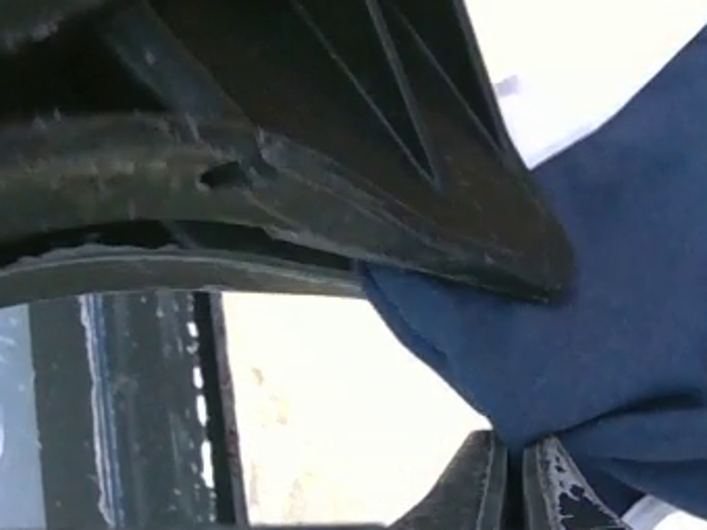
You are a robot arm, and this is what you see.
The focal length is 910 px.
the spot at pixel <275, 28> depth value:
13.1 centimeters
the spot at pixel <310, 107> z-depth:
13.0 centimeters
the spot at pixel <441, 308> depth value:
14.7 centimeters
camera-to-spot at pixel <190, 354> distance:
41.0 centimeters
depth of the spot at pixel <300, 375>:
37.3 centimeters
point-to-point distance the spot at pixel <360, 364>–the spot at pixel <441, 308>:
20.9 centimeters
